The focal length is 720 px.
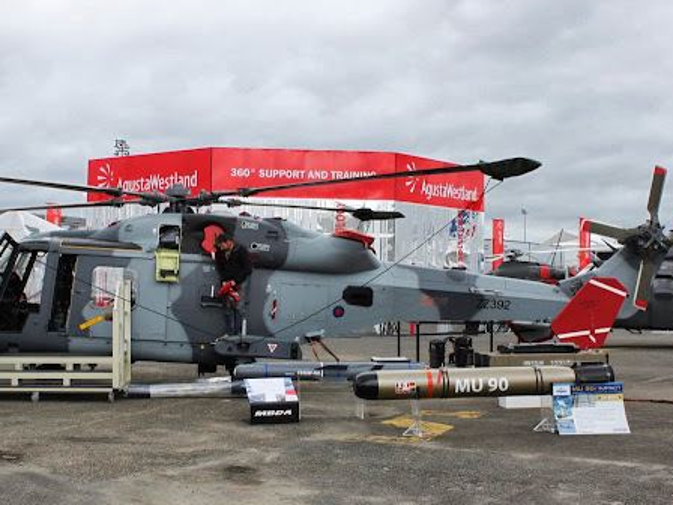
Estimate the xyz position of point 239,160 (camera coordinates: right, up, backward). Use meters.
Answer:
(-3.70, 3.53, -27.06)

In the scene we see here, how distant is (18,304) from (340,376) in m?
5.40

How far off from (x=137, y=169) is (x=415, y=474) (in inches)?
967

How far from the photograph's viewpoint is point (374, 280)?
1261cm

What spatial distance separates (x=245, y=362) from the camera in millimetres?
12070

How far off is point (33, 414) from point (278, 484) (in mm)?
4900

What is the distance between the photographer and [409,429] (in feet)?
28.8

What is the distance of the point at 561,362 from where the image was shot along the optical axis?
10706mm

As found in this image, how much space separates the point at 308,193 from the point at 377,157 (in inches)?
117

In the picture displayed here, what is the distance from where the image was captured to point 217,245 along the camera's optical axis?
38.5 feet

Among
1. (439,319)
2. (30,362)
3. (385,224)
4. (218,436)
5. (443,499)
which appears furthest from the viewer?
(385,224)

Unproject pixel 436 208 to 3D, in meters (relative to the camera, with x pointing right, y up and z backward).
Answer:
(3.99, 1.78, -29.02)

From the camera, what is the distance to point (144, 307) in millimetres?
11684

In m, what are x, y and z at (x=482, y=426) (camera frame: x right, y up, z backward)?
(1.90, -2.25, -9.52)

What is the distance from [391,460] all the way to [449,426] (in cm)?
227

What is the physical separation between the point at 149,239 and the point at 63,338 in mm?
2120

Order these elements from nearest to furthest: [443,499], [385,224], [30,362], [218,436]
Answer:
[443,499] → [218,436] → [30,362] → [385,224]

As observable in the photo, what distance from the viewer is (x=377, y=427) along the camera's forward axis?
9230 mm

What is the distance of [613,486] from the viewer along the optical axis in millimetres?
6567

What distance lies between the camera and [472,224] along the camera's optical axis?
29704 millimetres

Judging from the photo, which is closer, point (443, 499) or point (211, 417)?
point (443, 499)

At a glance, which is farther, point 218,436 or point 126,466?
point 218,436

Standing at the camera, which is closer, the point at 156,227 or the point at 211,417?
the point at 211,417
